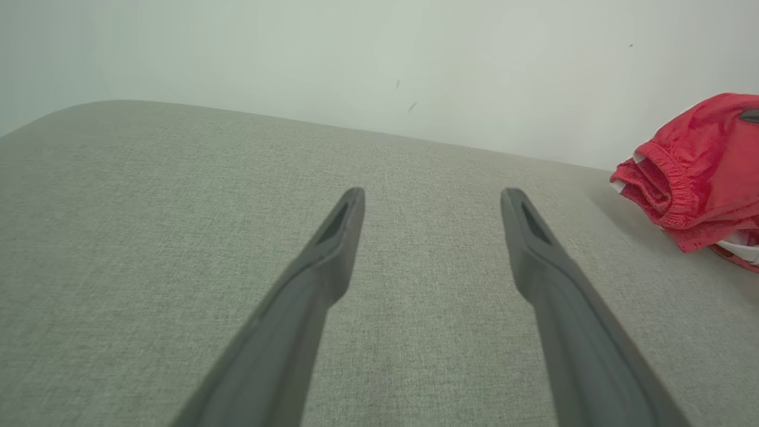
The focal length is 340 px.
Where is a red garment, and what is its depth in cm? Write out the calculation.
Location: (719, 171)
Endpoints: (683, 113), (750, 228)
Span in the image = sqrt((750 - 683)^2 + (228 - 113)^2) = 133 px
Actual span: about 13.3 cm
Distance = focal length * actual span / span in the image = 340 * 13.3 / 133 = 34.0 cm
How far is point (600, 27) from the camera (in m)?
0.581
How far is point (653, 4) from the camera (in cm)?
57.7
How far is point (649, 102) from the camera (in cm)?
67.7
